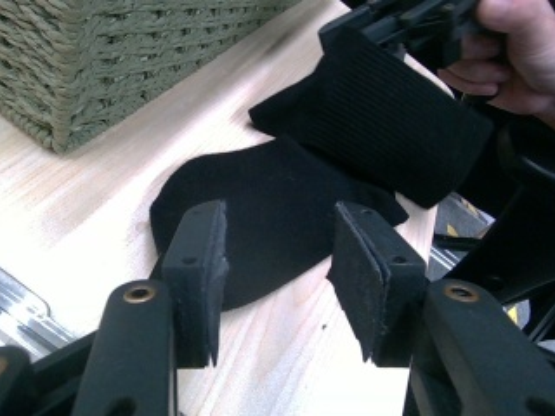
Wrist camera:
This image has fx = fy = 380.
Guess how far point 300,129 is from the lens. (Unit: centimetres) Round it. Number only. 24
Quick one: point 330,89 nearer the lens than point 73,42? No
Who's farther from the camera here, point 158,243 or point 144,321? point 158,243
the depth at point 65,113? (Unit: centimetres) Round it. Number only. 14
